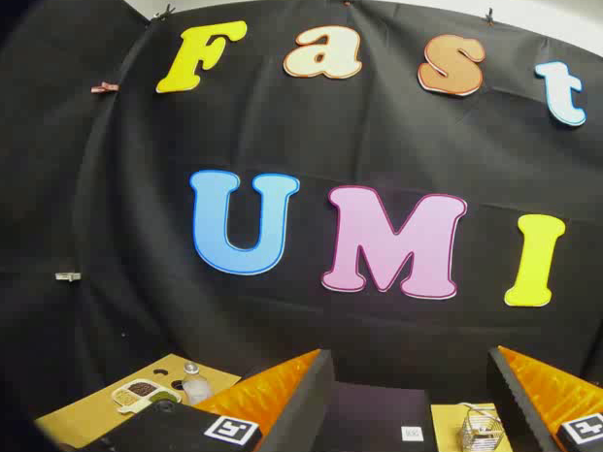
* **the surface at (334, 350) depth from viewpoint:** 0.803 m
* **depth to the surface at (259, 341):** 0.855 m
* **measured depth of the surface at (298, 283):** 0.835 m
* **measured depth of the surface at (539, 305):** 0.678 m
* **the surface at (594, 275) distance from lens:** 0.640 m
